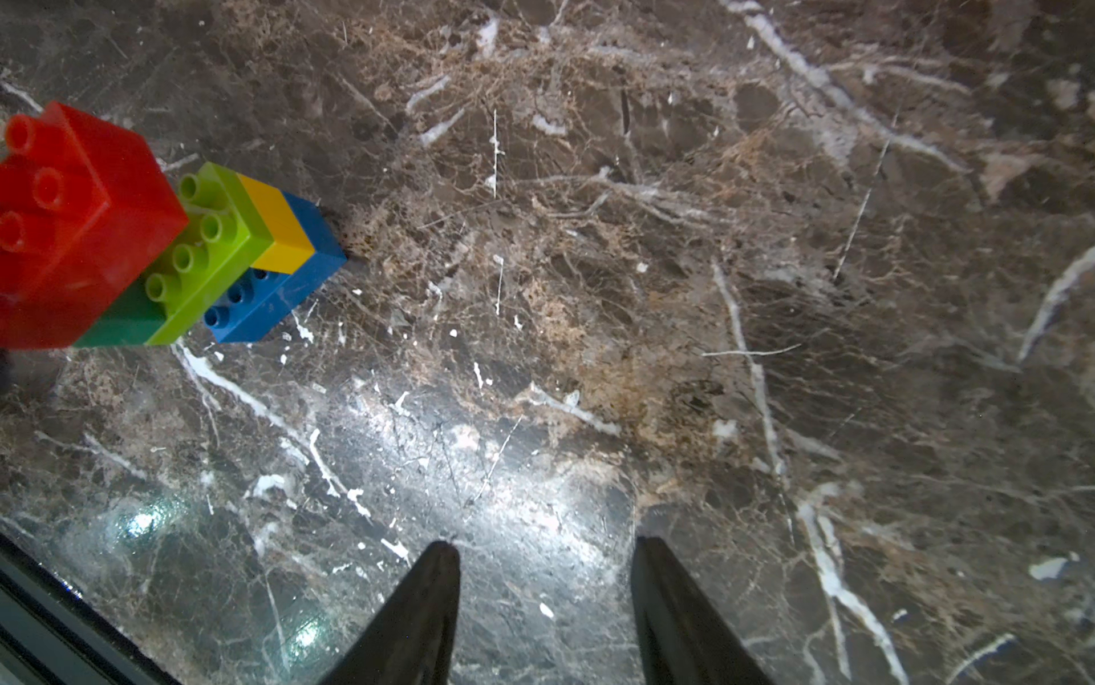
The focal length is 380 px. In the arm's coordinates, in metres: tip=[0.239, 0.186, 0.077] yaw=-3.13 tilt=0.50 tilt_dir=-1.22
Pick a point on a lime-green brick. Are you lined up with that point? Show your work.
Lime-green brick: at (226, 238)
Spot straight below the gripper: (577, 470)
Error right in the picture ≈ -0.117 m
Error up in the picture ≈ 0.083 m
Picture right, in the arm's axes = (cos(yaw), sin(yaw)) = (cos(-3.13), sin(-3.13)) = (-1.000, -0.012)
Picture up, in the arm's axes = (-sin(yaw), cos(yaw)) = (0.012, -1.000)
Move = error right * picture right + error up * picture up = -0.117 * (-1.000, -0.012) + 0.083 * (0.012, -1.000) = (0.118, -0.082) m
New position = tip + move = (0.239, 0.186) + (0.118, -0.082) = (0.357, 0.104) m
Distance to move = sqrt(0.118^2 + (-0.082)^2) = 0.144 m
Lined up (within 0.02 m)? 0.144 >= 0.02, so no
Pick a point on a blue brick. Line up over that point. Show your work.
Blue brick: at (264, 295)
Spot straight below the gripper: (577, 470)
Error right in the picture ≈ -0.132 m
Error up in the picture ≈ 0.069 m
Picture right, in the arm's axes = (cos(yaw), sin(yaw)) = (cos(-3.13), sin(-3.13)) = (-1.000, -0.012)
Picture up, in the arm's axes = (-sin(yaw), cos(yaw)) = (0.012, -1.000)
Move = error right * picture right + error up * picture up = -0.132 * (-1.000, -0.012) + 0.069 * (0.012, -1.000) = (0.133, -0.067) m
New position = tip + move = (0.239, 0.186) + (0.133, -0.067) = (0.372, 0.119) m
Distance to move = sqrt(0.133^2 + (-0.067)^2) = 0.149 m
Lined up before moving (within 0.02 m)? 0.149 >= 0.02, so no
